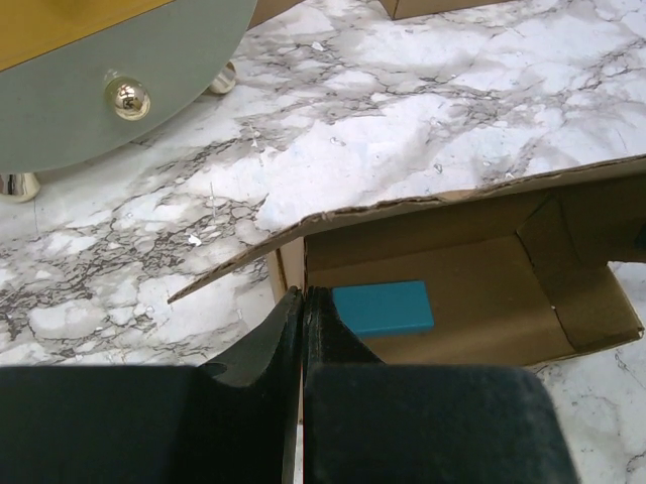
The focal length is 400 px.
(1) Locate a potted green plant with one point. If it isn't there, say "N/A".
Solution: N/A
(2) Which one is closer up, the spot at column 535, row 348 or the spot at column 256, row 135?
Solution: the spot at column 535, row 348
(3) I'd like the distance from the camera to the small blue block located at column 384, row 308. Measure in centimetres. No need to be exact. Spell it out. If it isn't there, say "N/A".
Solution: twenty-four centimetres
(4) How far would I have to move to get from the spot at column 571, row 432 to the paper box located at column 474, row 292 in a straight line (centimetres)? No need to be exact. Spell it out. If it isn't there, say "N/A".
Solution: ten centimetres
